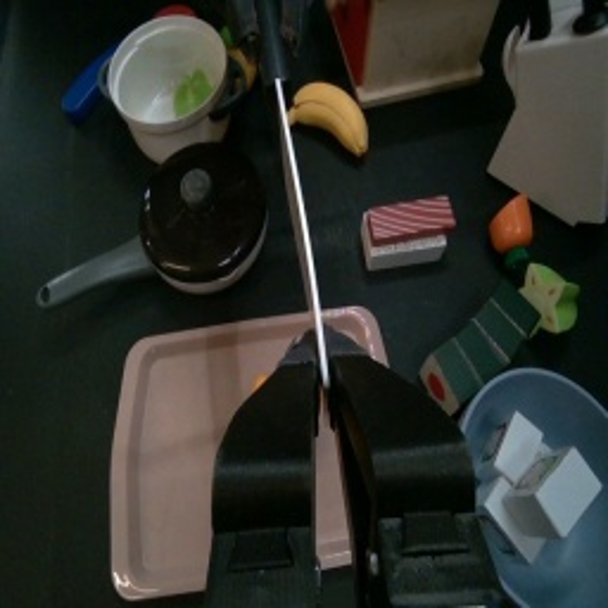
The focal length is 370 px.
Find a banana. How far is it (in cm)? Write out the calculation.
Position in the image: (326, 105)
Edge pixels: (295, 97), (366, 130)
Size in pixels = sqrt((366 - 295)**2 + (130 - 97)**2) = 78 px
Real size ~ 7.8 cm
Distance = focal length * real size / size in pixels = 370 * 7.8 / 78 = 37.0 cm
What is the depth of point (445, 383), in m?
0.271
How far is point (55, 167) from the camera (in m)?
0.382
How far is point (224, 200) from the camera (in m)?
0.317
